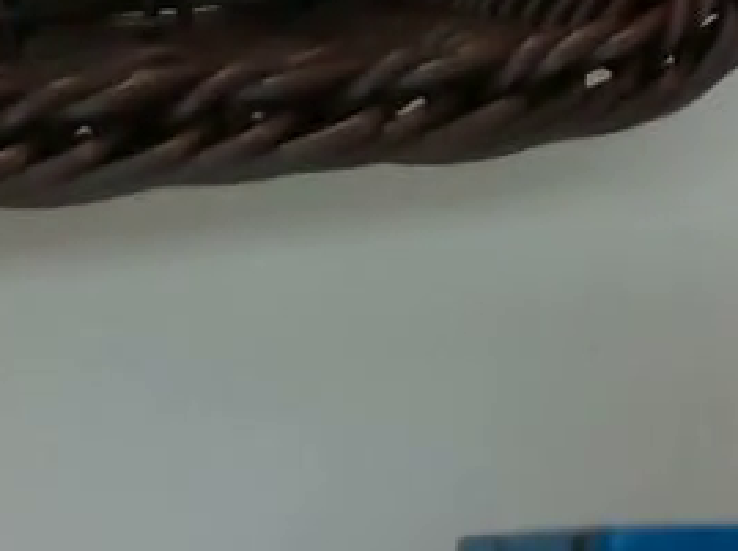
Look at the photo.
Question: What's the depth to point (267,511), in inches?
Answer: 13.5 inches

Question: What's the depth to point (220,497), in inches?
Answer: 13.5 inches

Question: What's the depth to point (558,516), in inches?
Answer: 14.1 inches

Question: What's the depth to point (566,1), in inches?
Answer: 11.6 inches

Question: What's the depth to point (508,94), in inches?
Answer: 10.5 inches

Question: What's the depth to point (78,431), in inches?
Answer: 13.4 inches

